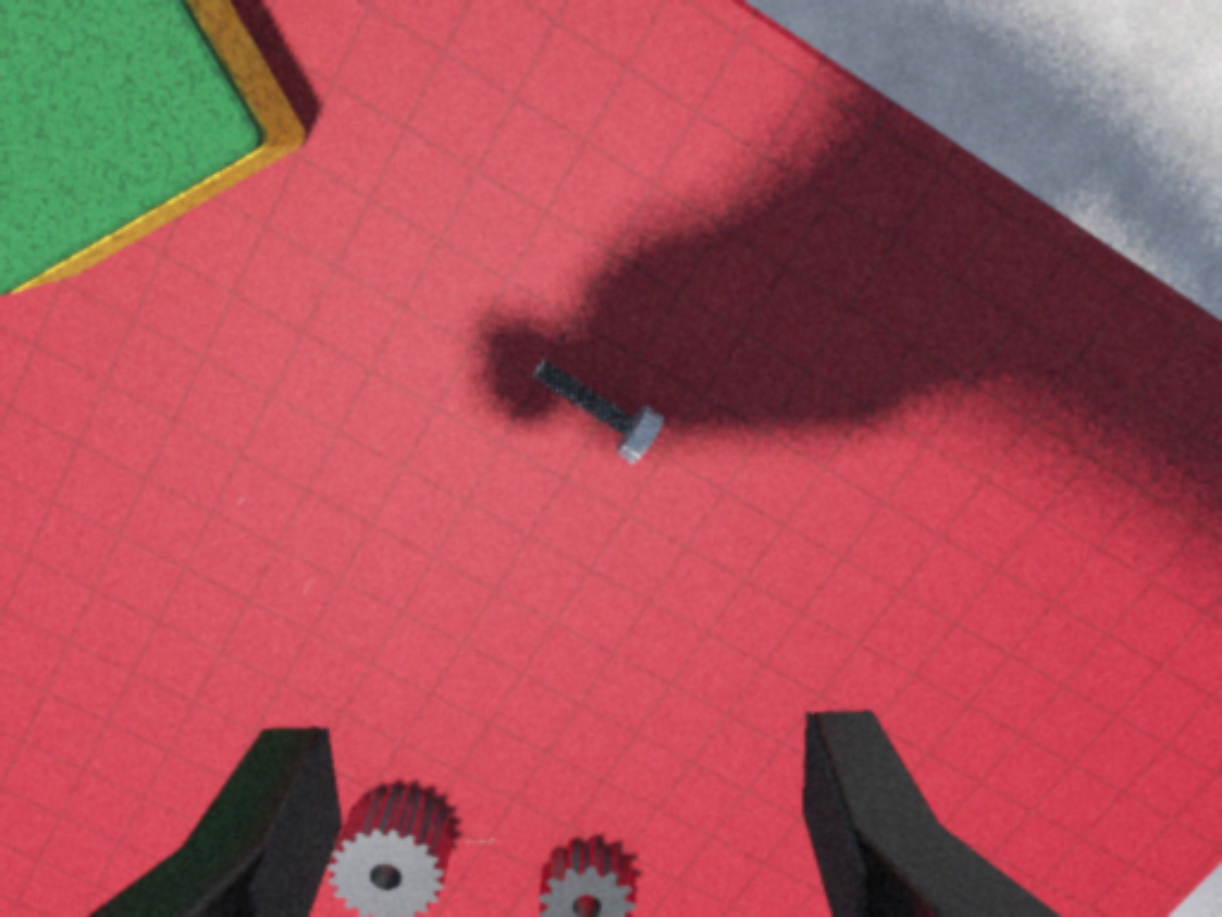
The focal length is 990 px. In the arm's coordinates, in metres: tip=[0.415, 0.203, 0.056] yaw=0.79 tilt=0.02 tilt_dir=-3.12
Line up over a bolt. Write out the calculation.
Bolt: pixel (605, 411)
Going straight down, the gripper lands at: (593, 461)
Error right in the picture: about 0.004 m
Error up in the picture: about 0.016 m
Picture right, in the arm's axes = (cos(yaw), sin(yaw)) = (cos(0.79), sin(0.79)) = (0.704, 0.710)
Picture up, in the arm's axes = (-sin(yaw), cos(yaw)) = (-0.710, 0.704)
Move = error right * picture right + error up * picture up = 0.004 * (0.704, 0.710) + 0.016 * (-0.710, 0.704) = (-0.009, 0.014) m
Target = tip + move = (0.415, 0.203) + (-0.009, 0.014) = (0.406, 0.217) m
Distance to move = sqrt((-0.009)^2 + 0.014^2) = 0.017 m
Lined up to begin with (within 0.02 m)? 0.017 < 0.02, so yes
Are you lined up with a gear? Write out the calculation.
Gear: pixel (392, 853)
Going straight down, the gripper lands at: (593, 461)
Error right in the picture: about -0.060 m
Error up in the picture: about -0.107 m
Picture right, in the arm's axes = (cos(yaw), sin(yaw)) = (cos(0.79), sin(0.79)) = (0.704, 0.710)
Picture up, in the arm's axes = (-sin(yaw), cos(yaw)) = (-0.710, 0.704)
Move = error right * picture right + error up * picture up = -0.060 * (0.704, 0.710) + (-0.107) * (-0.710, 0.704) = (0.034, -0.118) m
Target = tip + move = (0.415, 0.203) + (0.034, -0.118) = (0.449, 0.085) m
Distance to move = sqrt(0.034^2 + (-0.118)^2) = 0.123 m
Lined up (within 0.02 m)? 0.123 >= 0.02, so no
